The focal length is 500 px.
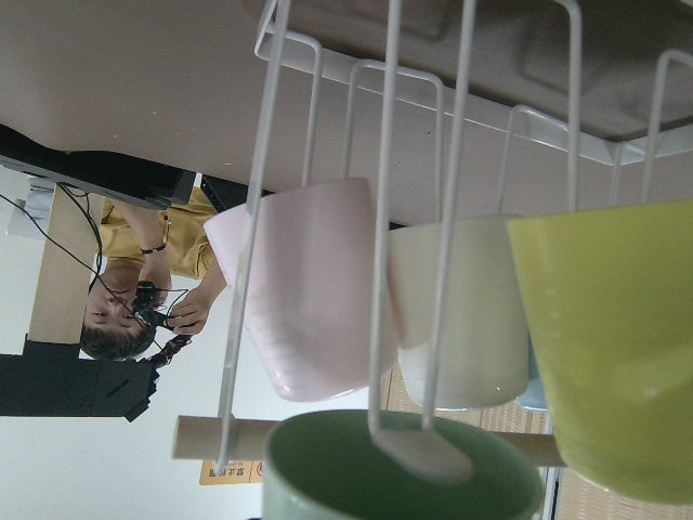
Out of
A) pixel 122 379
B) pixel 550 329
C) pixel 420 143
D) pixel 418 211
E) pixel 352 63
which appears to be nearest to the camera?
pixel 550 329

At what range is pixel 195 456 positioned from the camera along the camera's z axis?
0.500ft

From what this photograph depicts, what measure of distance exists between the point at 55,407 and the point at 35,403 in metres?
0.038

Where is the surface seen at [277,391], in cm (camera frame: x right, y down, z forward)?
(-2.9, 5.4, 21.3)

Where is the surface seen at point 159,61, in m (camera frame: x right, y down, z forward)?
(-0.107, -0.115, 0.287)

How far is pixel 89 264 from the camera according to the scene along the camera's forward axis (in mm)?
1049

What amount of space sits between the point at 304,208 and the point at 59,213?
3.281 feet

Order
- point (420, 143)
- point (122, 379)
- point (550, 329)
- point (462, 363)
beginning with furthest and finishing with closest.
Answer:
1. point (122, 379)
2. point (420, 143)
3. point (462, 363)
4. point (550, 329)

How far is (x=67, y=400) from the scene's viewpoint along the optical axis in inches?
40.25

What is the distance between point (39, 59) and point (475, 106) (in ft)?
0.864

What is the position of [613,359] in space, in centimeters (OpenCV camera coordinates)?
(7.3, 2.6, 13.9)

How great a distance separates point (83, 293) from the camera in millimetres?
1039

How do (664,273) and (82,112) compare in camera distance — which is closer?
(664,273)

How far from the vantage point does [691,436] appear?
0.135 meters

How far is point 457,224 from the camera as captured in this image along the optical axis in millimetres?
214

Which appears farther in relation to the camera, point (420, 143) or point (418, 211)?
point (418, 211)

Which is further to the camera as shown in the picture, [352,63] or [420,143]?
[420,143]

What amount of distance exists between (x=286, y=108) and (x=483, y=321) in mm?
197

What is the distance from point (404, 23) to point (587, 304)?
14.1cm

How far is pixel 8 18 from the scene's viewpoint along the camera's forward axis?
0.260 metres

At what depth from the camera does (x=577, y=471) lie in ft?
0.511

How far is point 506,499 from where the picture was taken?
145 mm

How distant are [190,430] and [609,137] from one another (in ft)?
0.925
